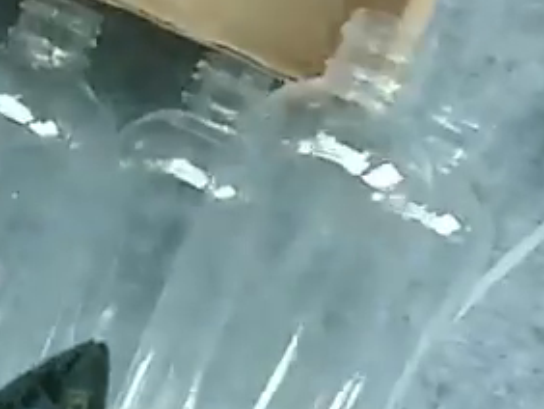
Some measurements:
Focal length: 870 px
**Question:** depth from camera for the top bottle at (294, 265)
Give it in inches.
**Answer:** Looks like 9.0 in.

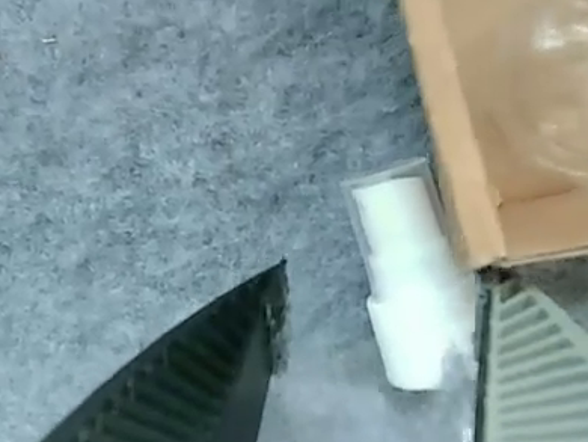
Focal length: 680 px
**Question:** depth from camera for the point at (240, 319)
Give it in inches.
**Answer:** Looks like 4.8 in.

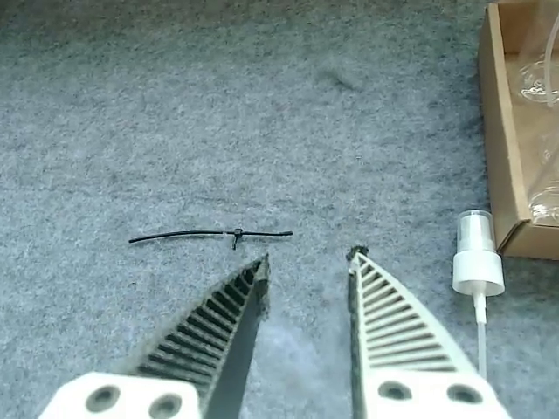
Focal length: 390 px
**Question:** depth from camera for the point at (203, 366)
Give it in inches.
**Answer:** Looks like 3.5 in.

